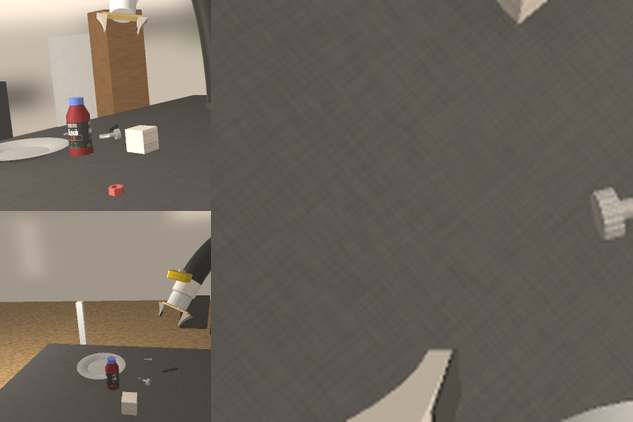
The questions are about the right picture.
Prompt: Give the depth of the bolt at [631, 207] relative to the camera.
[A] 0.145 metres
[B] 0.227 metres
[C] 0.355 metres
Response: C

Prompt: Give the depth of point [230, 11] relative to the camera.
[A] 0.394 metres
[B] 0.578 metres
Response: A

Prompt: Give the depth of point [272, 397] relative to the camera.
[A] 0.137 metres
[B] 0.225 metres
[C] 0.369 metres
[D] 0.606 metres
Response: C

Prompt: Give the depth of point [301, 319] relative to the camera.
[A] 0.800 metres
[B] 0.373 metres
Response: B

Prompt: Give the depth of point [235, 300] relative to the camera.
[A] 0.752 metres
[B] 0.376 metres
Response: B

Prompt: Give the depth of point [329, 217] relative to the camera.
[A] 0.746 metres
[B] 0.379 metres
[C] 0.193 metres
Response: B

